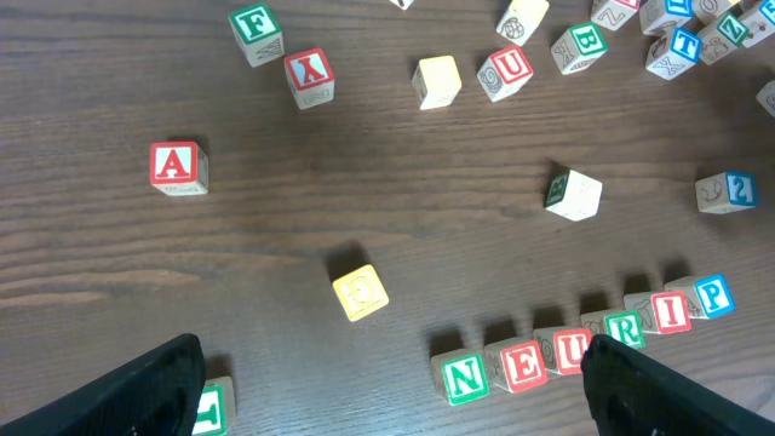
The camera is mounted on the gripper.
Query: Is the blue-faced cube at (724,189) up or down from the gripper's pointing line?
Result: Down
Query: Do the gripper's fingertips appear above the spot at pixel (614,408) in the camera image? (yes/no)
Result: Yes
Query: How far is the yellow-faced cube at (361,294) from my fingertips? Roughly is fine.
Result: 18 cm
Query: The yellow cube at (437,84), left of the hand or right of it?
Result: Right
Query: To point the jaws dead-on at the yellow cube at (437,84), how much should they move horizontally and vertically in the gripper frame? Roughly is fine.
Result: Right by 4 cm, then up by 3 cm
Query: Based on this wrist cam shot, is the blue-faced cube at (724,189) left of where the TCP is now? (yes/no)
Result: No
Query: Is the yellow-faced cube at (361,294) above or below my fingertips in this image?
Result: Above
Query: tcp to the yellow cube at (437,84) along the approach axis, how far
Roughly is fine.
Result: 26 cm
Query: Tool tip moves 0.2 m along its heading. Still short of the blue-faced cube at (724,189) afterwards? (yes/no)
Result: Yes
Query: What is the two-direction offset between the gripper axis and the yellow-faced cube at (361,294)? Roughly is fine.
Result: Left by 2 cm, then down by 9 cm
